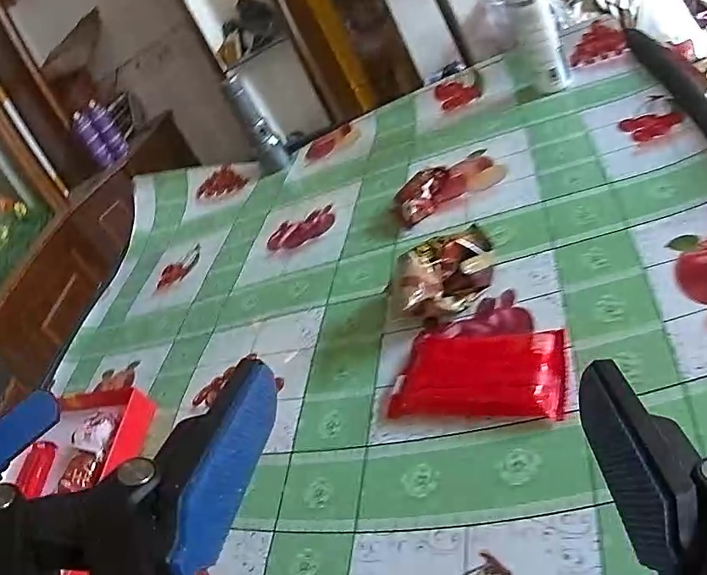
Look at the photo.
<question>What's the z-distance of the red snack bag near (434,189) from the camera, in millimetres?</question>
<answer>About 469 millimetres.</answer>
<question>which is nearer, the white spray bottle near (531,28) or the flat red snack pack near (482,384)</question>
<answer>The flat red snack pack is closer to the camera.</answer>
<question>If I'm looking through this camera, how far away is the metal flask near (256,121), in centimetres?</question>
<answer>Roughly 71.1 centimetres from the viewpoint.</answer>
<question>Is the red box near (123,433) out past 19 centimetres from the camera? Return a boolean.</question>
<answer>True</answer>
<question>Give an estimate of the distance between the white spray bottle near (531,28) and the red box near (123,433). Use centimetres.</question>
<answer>It's about 57.4 centimetres.</answer>
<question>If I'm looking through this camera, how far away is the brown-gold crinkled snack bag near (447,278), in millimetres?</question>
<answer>Around 364 millimetres.</answer>
